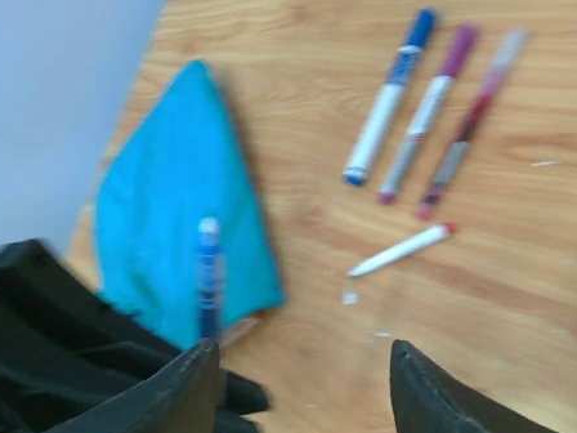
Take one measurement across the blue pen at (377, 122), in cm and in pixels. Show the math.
Actual size ≈ 14.4 cm
Endpoints: (350, 184), (428, 10)
Size in pixels = √((428 − 350)² + (184 − 10)²) = 191 px
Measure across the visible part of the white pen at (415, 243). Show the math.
Actual size ≈ 8.5 cm
Endpoints: (350, 275), (454, 225)
Size in pixels = √((454 − 350)² + (275 − 225)²) = 115 px
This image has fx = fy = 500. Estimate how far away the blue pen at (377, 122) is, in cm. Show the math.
Depth = focal length × actual size / size in pixels = 500 × 14.4 / 191 = 37.7 cm
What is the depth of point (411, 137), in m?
0.364
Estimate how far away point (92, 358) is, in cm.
20.6
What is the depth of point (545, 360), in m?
0.284
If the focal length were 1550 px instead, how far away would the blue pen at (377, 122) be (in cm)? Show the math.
Depth = focal length × actual size / size in pixels = 1550 × 14.4 / 191 = 116.9 cm
